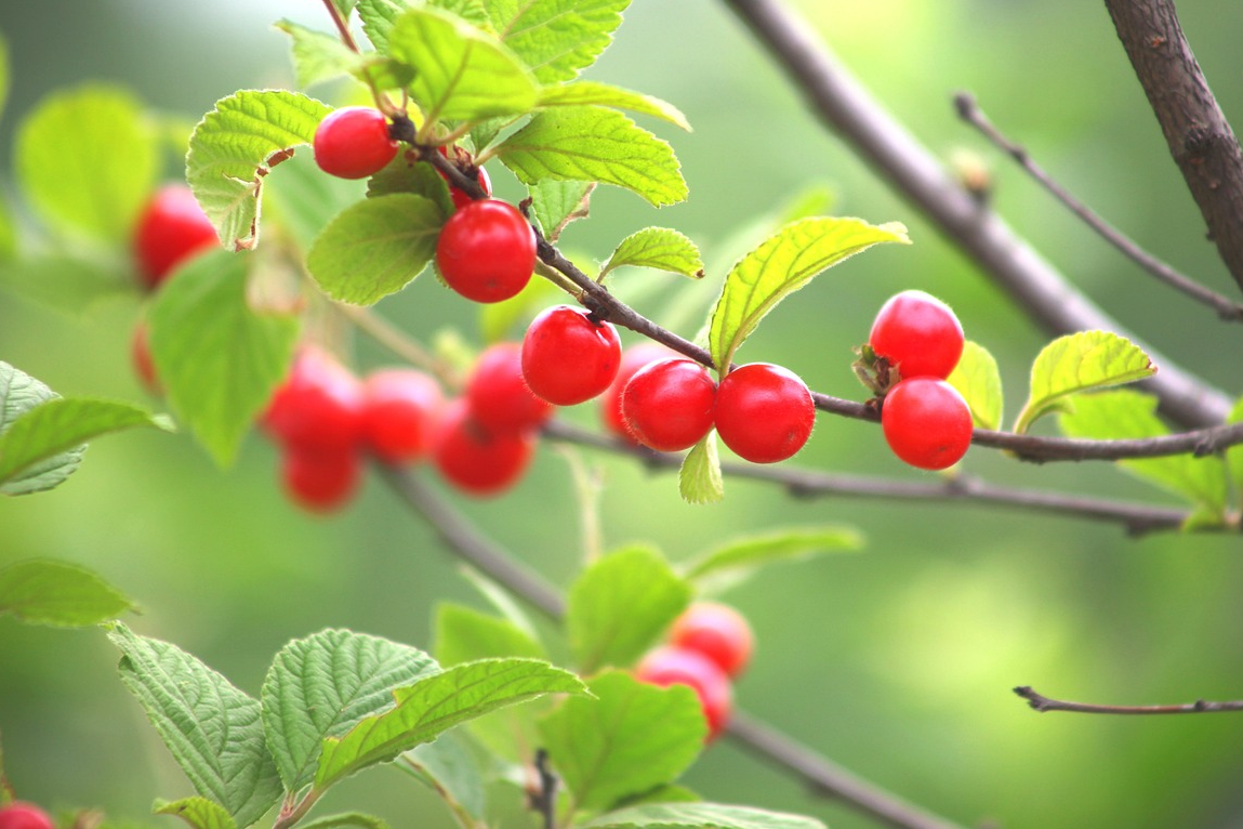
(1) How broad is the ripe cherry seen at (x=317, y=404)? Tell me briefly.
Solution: 0.012 m or so.
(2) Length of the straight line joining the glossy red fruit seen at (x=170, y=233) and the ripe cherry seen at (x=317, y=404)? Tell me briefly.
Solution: roughly 0.026 m
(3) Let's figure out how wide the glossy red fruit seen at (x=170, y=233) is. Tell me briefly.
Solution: 0.012 m
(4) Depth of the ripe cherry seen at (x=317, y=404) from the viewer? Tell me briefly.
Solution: That's 0.198 m.
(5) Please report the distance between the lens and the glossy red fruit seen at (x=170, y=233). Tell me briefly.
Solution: Roughly 0.194 m.
